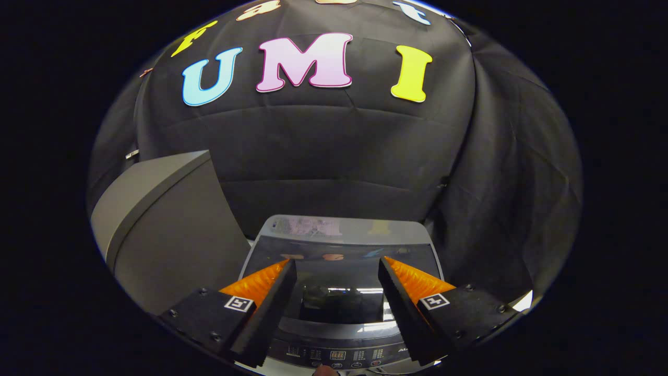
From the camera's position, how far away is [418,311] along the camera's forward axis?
2.44 inches

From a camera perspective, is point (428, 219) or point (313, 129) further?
point (428, 219)

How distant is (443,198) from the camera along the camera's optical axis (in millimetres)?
755

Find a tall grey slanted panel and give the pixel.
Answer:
(167, 235)

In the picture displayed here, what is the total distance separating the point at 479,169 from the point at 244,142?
3.224ft

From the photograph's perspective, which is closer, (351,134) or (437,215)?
(351,134)

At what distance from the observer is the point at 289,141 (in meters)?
0.609

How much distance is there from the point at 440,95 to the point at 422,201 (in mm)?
595

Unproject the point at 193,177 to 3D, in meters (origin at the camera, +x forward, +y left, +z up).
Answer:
(0.178, 0.203, 0.029)

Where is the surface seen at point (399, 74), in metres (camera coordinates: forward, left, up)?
(0.439, -0.227, 0.507)

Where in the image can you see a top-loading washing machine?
(341, 293)

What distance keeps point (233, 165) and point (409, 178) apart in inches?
31.40

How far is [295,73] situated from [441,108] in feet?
1.913

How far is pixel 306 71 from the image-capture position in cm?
43.8

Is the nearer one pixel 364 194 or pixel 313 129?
pixel 313 129

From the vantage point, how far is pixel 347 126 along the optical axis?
0.581 metres

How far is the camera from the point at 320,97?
50.9 cm

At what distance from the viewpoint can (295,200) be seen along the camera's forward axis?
0.774 meters

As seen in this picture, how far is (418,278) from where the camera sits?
0.328 feet
